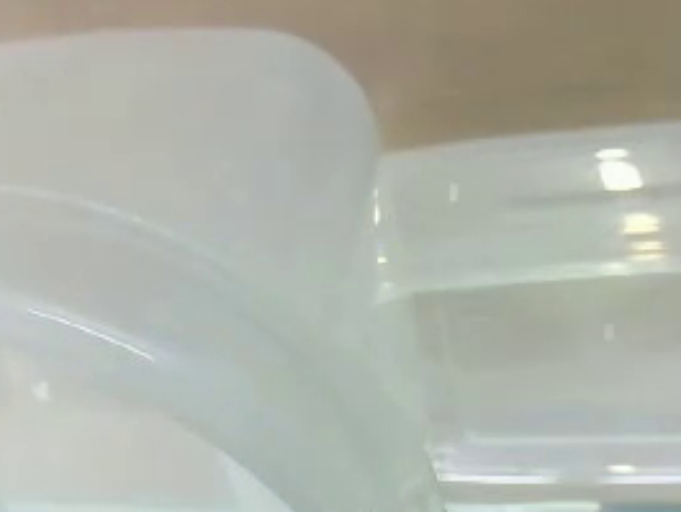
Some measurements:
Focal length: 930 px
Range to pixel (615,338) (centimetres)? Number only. 33.3
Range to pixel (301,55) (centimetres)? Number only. 28.3
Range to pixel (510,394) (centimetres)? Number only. 35.7
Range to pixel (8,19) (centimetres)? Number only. 29.9
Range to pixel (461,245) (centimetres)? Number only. 30.7
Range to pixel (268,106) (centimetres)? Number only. 28.2
